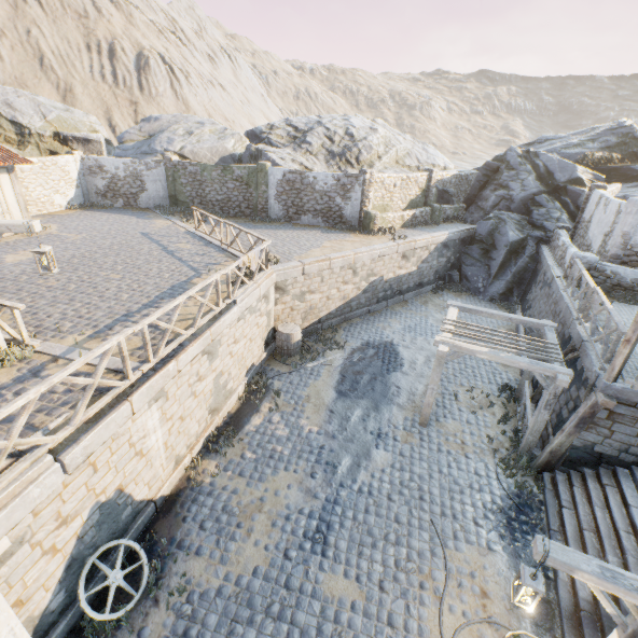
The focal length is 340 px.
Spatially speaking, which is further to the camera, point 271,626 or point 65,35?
point 65,35

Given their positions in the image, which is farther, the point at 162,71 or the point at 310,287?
the point at 162,71

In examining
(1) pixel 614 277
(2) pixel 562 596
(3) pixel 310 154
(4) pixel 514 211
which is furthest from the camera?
(3) pixel 310 154

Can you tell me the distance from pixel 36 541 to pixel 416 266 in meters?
18.2

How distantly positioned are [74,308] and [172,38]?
63043mm

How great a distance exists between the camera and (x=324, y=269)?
1461 centimetres

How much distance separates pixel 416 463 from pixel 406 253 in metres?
11.5

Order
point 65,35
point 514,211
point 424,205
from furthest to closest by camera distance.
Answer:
point 65,35, point 424,205, point 514,211

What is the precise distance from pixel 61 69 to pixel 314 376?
161 ft

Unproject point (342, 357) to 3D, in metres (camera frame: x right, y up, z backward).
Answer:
(0.92, -1.52, -14.04)

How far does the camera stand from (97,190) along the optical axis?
21974mm

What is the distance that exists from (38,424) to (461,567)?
28.3ft

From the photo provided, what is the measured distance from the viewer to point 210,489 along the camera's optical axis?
852cm

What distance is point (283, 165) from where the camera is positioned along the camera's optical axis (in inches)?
854

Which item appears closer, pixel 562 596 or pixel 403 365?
pixel 562 596

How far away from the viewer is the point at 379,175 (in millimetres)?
19341

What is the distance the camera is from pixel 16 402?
4.59 metres

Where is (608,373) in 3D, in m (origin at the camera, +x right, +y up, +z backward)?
(6.42, -1.19, -7.86)

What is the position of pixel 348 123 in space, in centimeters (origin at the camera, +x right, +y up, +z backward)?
(248, 1672, -2921)

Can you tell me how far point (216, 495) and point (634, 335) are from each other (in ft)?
32.5

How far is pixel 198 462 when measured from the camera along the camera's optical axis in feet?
29.8

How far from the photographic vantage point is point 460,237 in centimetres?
2106

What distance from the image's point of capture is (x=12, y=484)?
4653mm
